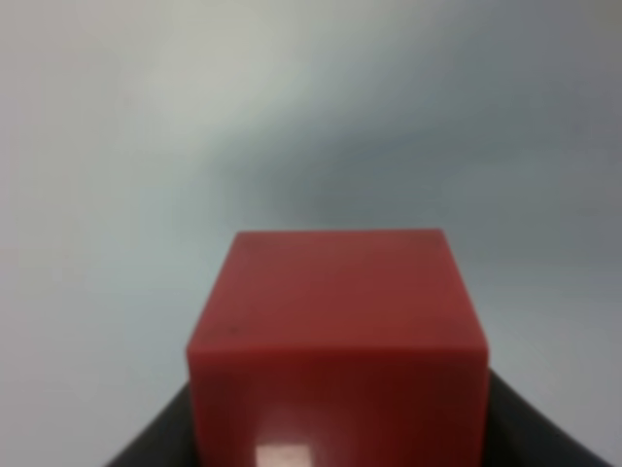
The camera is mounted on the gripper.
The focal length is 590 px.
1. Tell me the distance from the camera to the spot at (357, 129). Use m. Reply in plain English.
Close to 0.160 m.
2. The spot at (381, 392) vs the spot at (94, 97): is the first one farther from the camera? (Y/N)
N
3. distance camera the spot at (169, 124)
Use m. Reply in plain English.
Somewhere near 0.164 m.
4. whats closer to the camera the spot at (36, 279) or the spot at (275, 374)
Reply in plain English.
The spot at (275, 374) is in front.
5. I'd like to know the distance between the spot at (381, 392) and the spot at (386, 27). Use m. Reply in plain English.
The distance is about 0.100 m.
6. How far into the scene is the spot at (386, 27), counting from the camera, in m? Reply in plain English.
I'd say 0.150 m.
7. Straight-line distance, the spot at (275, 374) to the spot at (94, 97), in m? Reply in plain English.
0.112 m or so.
